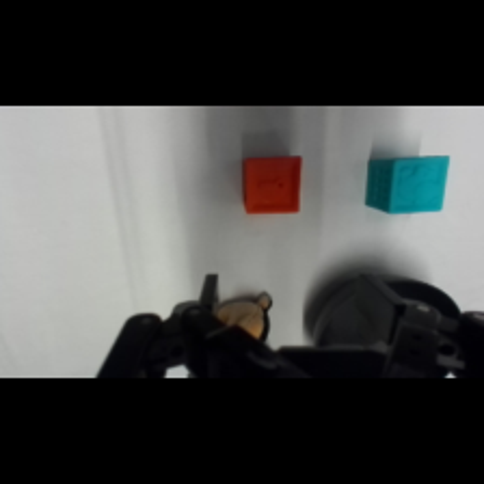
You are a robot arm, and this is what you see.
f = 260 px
> Looking at the red cube at <271, 184>, how wide is it?
55 millimetres
> Checking: how far is the cyan cube at <405, 184> from the red cube at <271, 184>?
138 millimetres
